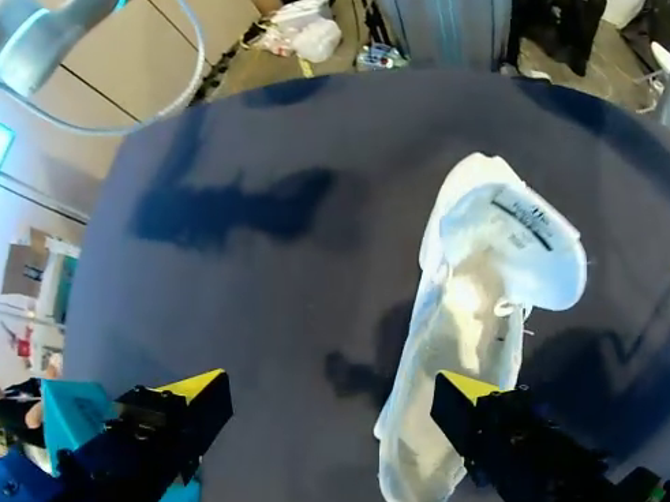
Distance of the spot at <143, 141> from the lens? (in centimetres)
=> 59.0 centimetres
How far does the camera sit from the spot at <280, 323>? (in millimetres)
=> 303 millimetres
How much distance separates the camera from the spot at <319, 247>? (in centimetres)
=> 31.3 centimetres
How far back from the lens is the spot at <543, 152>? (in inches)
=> 10.0 inches
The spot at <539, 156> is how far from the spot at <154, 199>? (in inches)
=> 24.2 inches
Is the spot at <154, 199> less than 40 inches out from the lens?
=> Yep
